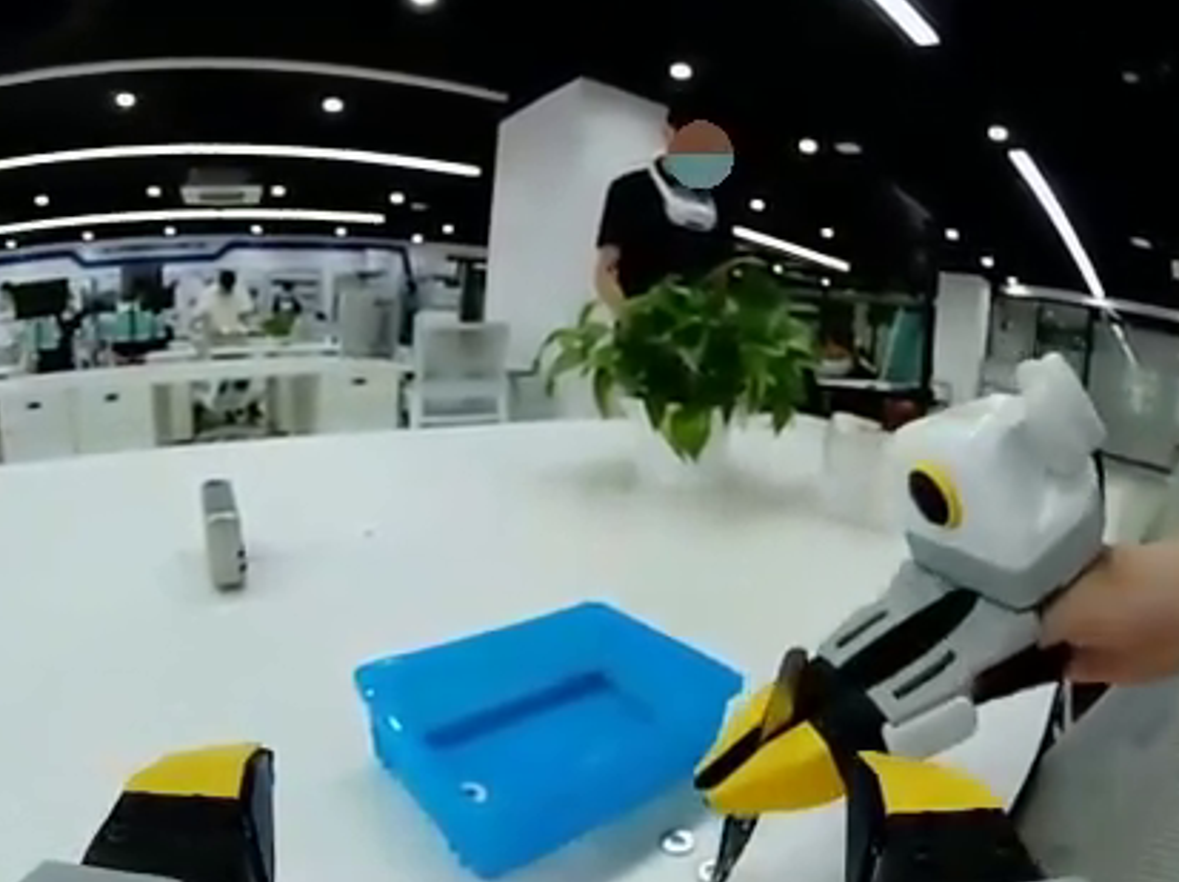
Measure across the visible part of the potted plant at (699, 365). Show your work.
True span ≈ 31.8 cm
Edge pixels: (595, 396), (809, 333)
Apparent span = √((809 − 595)² + (396 − 333)²) = 223 px
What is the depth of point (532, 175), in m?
3.364
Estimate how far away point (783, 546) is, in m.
0.648
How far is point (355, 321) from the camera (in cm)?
327.4
